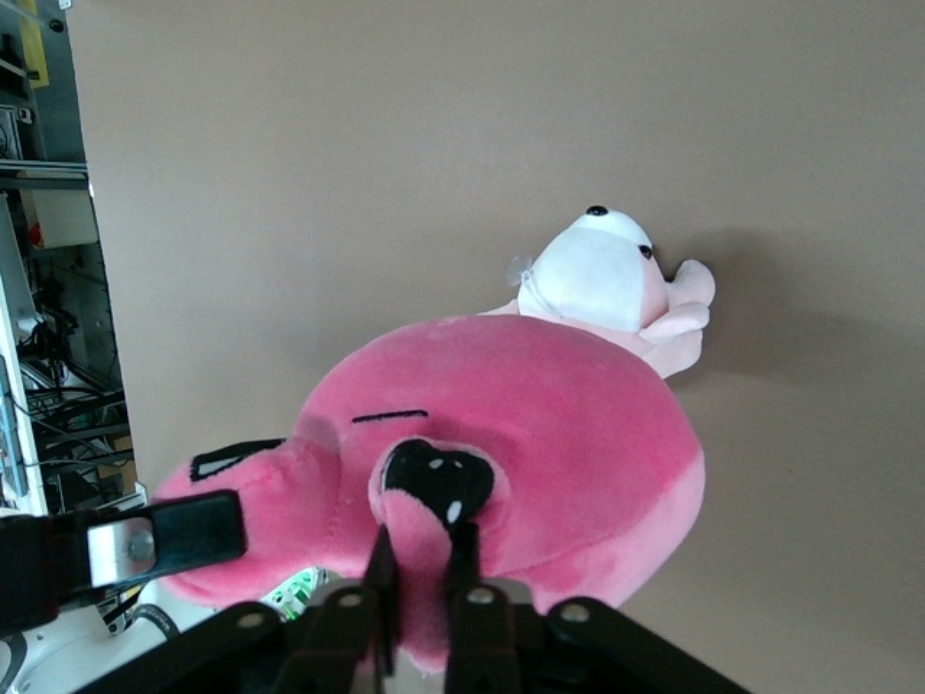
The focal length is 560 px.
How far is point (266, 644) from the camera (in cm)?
10.7
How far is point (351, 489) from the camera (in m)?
0.18
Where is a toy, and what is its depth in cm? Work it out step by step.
Position in the image: (515, 425)
Endpoints: (172, 588), (677, 405)
Size in pixels = √((677 - 172)² + (588 - 405)²) = 537 px
Actual size ≈ 18.1 cm
Depth = focal length × actual size / size in pixels = 560 × 18.1 / 537 = 18.9 cm
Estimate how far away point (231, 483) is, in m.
0.18
